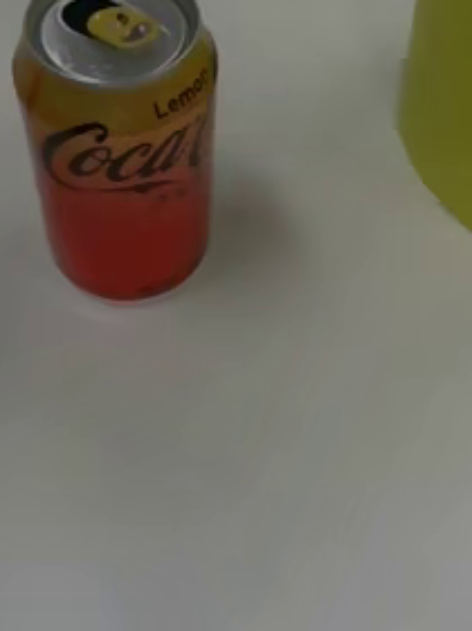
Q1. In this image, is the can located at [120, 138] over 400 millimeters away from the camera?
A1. no

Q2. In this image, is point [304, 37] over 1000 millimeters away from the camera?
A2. no

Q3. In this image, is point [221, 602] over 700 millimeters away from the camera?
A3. no

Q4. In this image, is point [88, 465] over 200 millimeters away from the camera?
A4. yes

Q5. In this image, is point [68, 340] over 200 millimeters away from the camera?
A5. yes

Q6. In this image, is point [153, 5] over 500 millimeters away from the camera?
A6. no

